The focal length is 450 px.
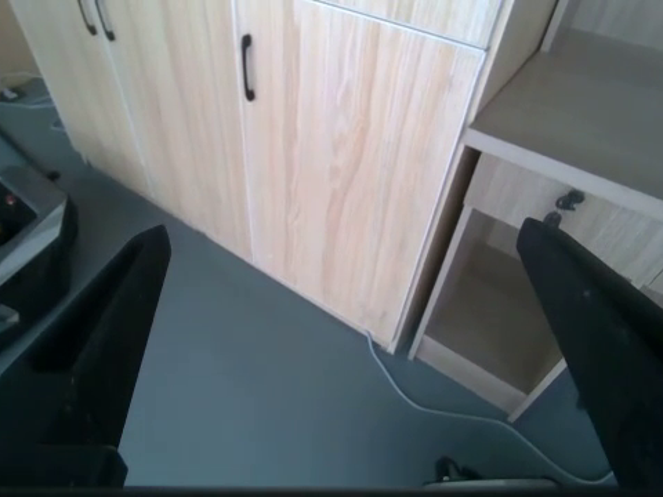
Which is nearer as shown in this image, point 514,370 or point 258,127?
point 258,127

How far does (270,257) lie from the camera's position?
116.8 centimetres

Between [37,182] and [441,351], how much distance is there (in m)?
1.123

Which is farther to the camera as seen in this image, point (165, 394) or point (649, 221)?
point (165, 394)

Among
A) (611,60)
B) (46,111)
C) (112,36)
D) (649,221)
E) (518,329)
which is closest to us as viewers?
(649,221)

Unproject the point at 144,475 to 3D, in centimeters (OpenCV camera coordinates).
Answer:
(-40.3, 48.8, 93.0)

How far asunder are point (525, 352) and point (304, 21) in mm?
855

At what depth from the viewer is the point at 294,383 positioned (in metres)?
1.097

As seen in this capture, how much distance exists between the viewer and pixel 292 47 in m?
0.756

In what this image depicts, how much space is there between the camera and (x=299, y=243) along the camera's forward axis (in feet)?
3.479

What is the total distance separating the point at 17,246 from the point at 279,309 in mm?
661

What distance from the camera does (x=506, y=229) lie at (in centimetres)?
120.0

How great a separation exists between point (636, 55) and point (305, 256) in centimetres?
74.0

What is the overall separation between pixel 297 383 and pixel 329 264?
0.307 m

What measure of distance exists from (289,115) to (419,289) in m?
0.446

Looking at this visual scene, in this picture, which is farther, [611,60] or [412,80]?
[611,60]

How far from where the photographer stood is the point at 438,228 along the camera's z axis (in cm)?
84.2

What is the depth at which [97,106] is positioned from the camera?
120.1cm

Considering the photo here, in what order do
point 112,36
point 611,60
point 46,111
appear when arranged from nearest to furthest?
1. point 611,60
2. point 112,36
3. point 46,111

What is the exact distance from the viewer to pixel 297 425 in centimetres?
103.2

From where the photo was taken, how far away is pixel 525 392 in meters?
1.011

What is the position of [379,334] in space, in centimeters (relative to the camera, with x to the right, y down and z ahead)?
(11.2, 21.1, 110.6)

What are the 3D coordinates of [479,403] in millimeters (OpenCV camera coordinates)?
(352, 373, 1101)
